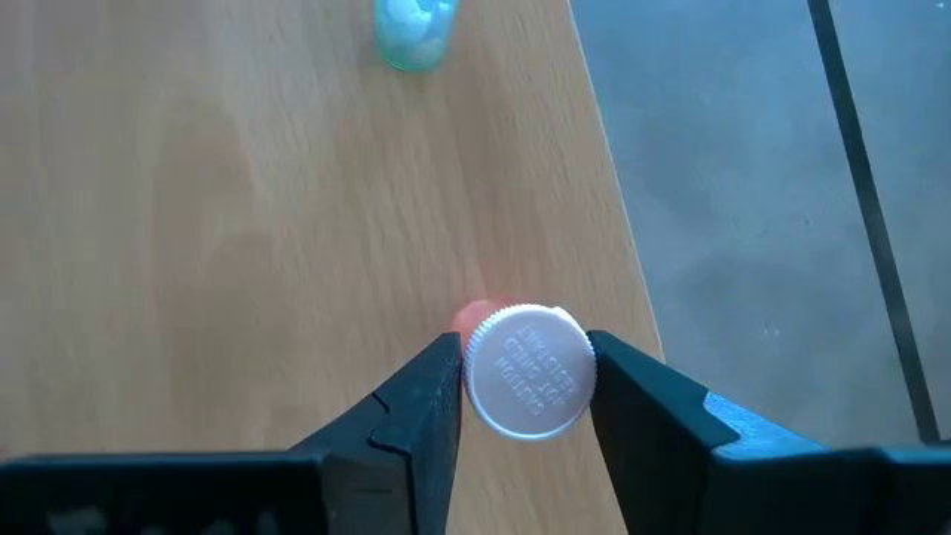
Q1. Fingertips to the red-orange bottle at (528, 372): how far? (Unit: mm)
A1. 13 mm

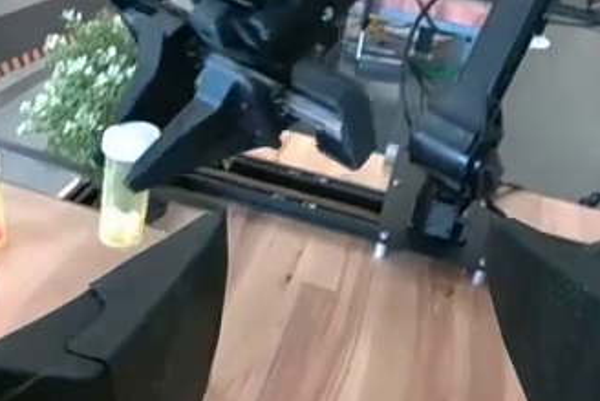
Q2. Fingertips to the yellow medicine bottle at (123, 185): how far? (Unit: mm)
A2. 213 mm

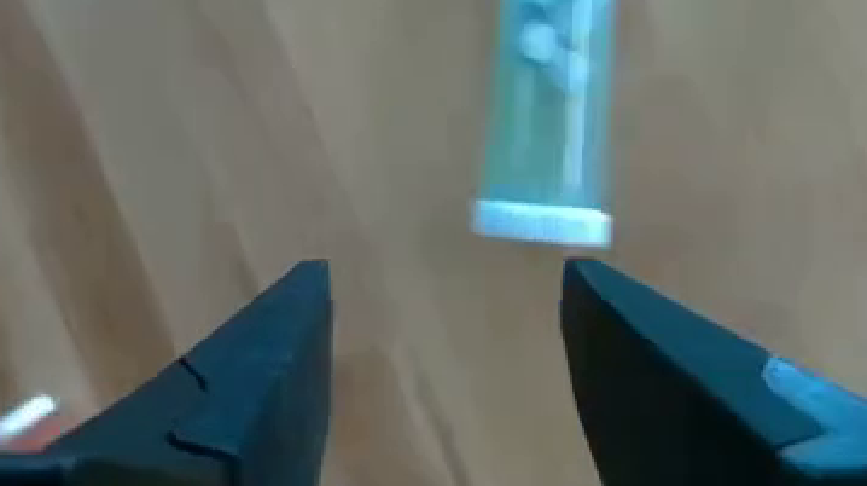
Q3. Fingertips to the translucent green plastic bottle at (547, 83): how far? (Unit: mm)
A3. 78 mm

